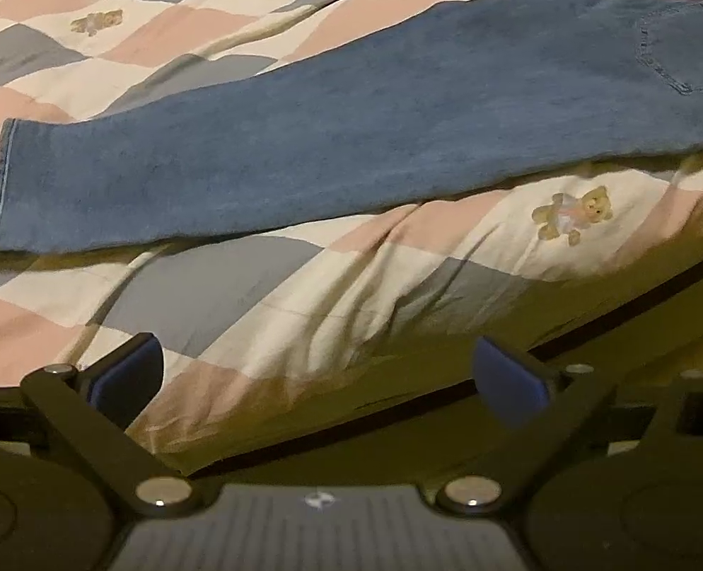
> What's the camera's distance to pixel (682, 569)? Round it.
5 centimetres
> How far back from the lens is pixel (303, 53)? Round it.
55 centimetres
> What distance separates pixel (173, 312) from the camera? Round it.
43 centimetres
> Looking at this photo, is pixel (9, 410) or pixel (155, 408) farther from where the picture was taken?
pixel (155, 408)
> Please give distance of pixel (683, 401) from pixel (155, 408). Round it.
42 centimetres
> Can you tell how far pixel (683, 401) is from the camera? Round it.
8 centimetres
> Please report the distance between the lens and pixel (312, 241). Round it.
43 centimetres
> How far is pixel (312, 241) away from pixel (9, 410)? Round it.
36 centimetres
